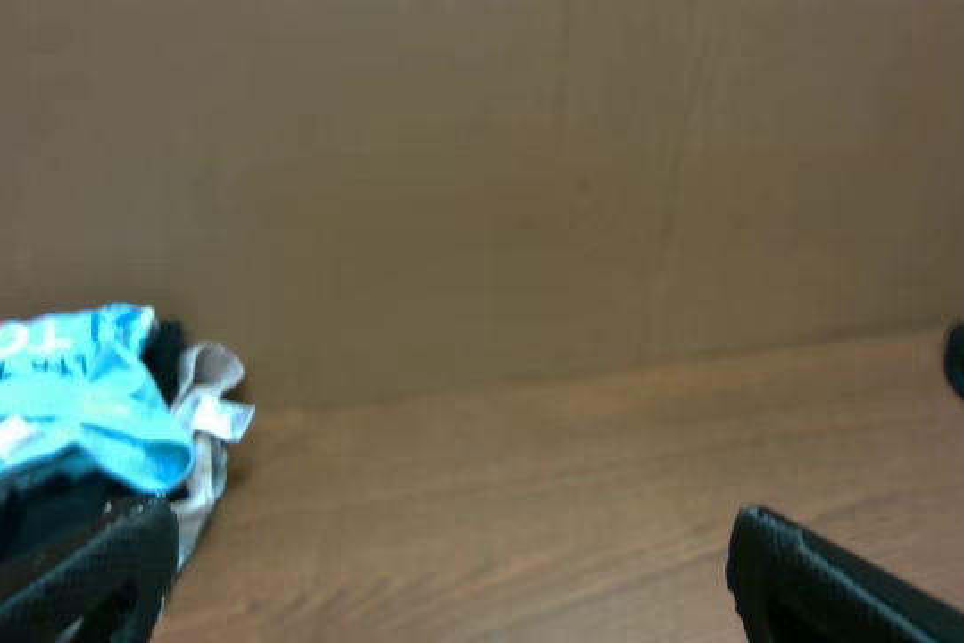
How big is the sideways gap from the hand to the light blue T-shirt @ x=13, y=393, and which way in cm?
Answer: left: 31.9 centimetres
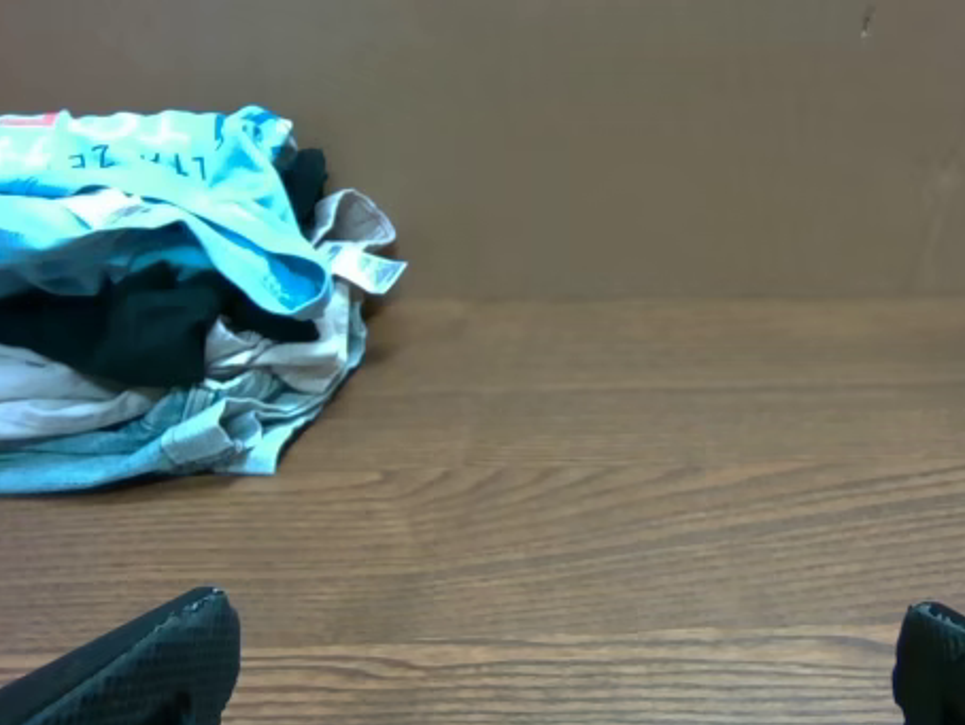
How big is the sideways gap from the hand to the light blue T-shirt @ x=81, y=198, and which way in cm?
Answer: left: 25.0 centimetres
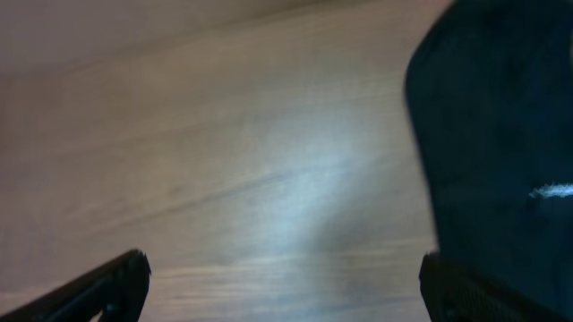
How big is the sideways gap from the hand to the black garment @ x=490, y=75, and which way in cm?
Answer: right: 27.8 centimetres
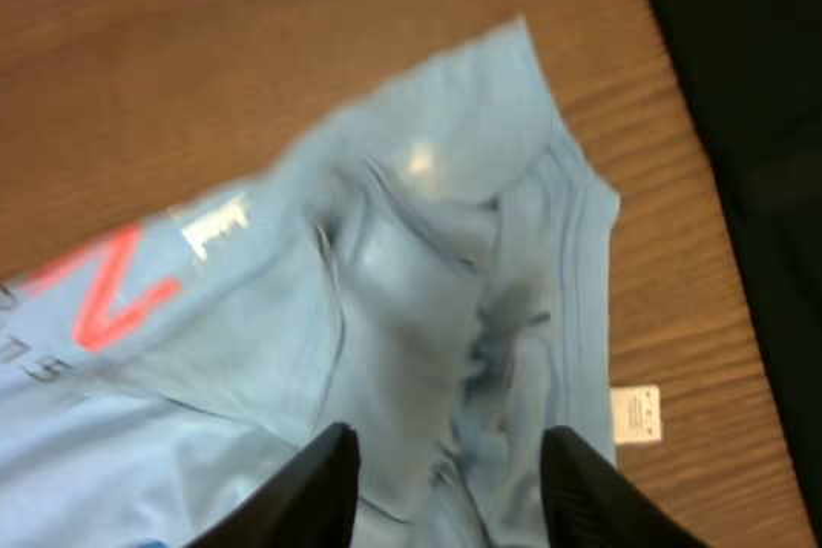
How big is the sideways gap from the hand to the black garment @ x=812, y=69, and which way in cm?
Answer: right: 16.5 centimetres
